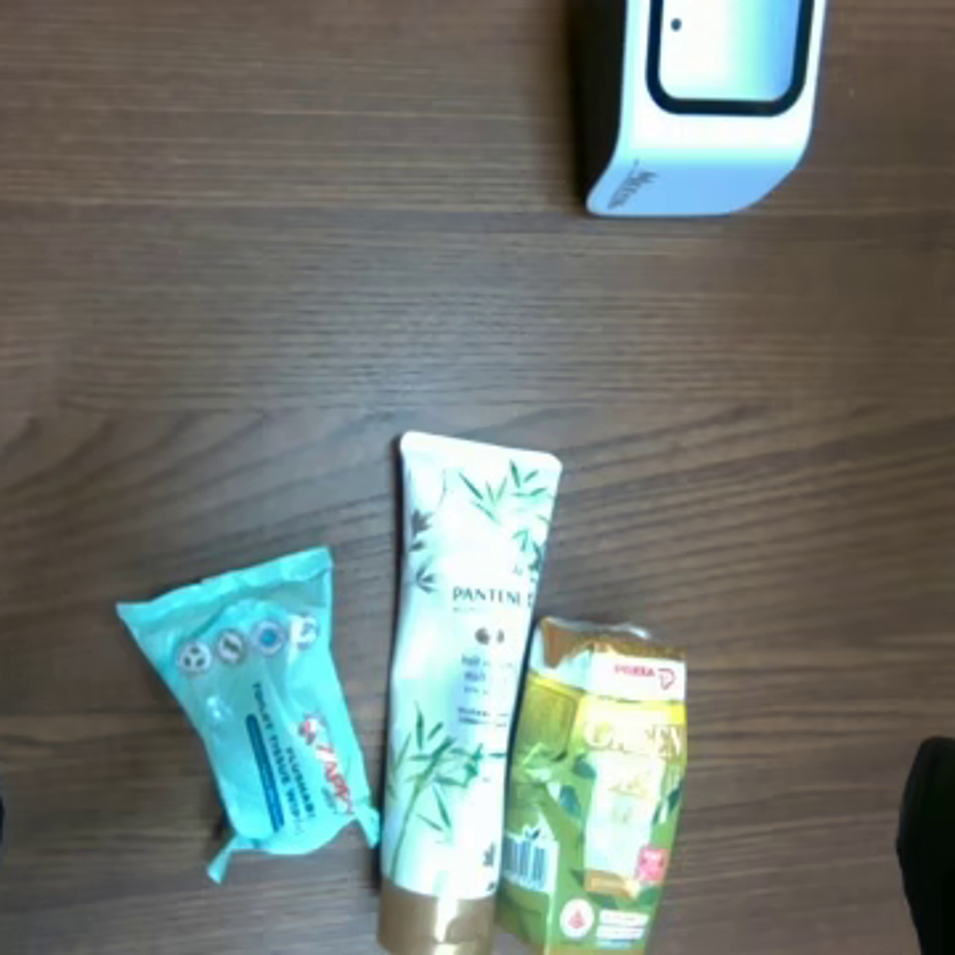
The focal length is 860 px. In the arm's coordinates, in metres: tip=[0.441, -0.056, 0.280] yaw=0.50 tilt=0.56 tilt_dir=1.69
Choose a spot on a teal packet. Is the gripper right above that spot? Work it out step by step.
Teal packet: at (234, 635)
Going straight down, the gripper lands at: (286, 598)
Offset right in the image ≈ -0.020 m
Offset up in the image ≈ -0.014 m
Image right, in the arm's axes = (cos(yaw), sin(yaw)) = (cos(0.50), sin(0.50)) = (0.878, 0.479)
Image up, in the arm's axes = (-sin(yaw), cos(yaw)) = (-0.479, 0.878)
Move = offset right × image right + offset up × image up = -0.020 × (0.878, 0.479) + (-0.014) × (-0.479, 0.878) = (-0.011, -0.022) m
Goal = tip + move = (0.441, -0.056) + (-0.011, -0.022) = (0.430, -0.078) m
Distance to move = √((-0.011)² + (-0.022)²) = 0.025 m
Lined up (within 0.02 m)? 0.025 ≥ 0.02, so no
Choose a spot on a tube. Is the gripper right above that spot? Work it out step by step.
Tube: at (476, 486)
Going straight down, the gripper lands at: (286, 598)
Offset right in the image ≈ 0.080 m
Offset up in the image ≈ 0.048 m
Image right, in the arm's axes = (cos(yaw), sin(yaw)) = (cos(0.50), sin(0.50)) = (0.878, 0.479)
Image up, in the arm's axes = (-sin(yaw), cos(yaw)) = (-0.479, 0.878)
Move = offset right × image right + offset up × image up = 0.080 × (0.878, 0.479) + 0.048 × (-0.479, 0.878) = (0.047, 0.080) m
Goal = tip + move = (0.441, -0.056) + (0.047, 0.080) = (0.488, 0.024) m
Distance to move = √(0.047² + 0.080²) = 0.093 m
Lined up (within 0.02 m)? 0.093 ≥ 0.02, so no
